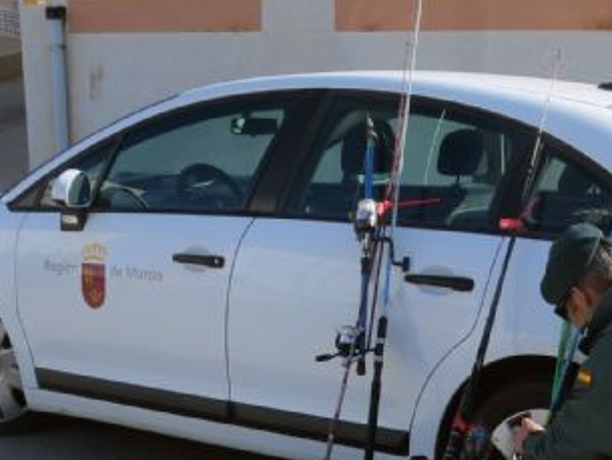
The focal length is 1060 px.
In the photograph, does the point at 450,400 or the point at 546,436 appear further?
the point at 450,400

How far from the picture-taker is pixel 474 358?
347 cm

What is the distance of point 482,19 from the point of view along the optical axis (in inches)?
371

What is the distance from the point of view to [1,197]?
473 cm

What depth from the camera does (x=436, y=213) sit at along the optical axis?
145 inches

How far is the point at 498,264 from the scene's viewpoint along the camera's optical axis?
3460 mm

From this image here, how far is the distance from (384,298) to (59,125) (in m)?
8.05

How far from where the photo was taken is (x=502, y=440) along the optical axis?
334 cm

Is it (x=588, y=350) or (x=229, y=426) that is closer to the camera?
(x=588, y=350)

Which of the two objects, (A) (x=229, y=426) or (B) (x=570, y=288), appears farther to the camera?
(A) (x=229, y=426)

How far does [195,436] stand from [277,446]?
39 centimetres

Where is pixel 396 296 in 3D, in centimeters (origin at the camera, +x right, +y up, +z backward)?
(30, -22, -360)

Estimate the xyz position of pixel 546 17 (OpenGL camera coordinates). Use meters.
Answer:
(2.05, 1.81, -9.24)

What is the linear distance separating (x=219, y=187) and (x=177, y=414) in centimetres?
91

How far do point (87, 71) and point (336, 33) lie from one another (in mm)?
2722

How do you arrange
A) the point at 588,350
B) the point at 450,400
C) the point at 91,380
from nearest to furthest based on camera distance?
the point at 588,350, the point at 450,400, the point at 91,380

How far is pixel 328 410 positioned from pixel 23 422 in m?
1.72

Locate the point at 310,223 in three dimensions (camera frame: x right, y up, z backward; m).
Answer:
(0.01, 0.02, -3.85)

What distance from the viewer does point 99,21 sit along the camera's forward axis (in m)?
10.8

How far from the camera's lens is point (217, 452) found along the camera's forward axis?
4.67 m

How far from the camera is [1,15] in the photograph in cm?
2245

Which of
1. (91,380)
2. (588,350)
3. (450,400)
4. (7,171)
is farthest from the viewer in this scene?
(7,171)

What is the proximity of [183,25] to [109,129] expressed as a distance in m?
6.28
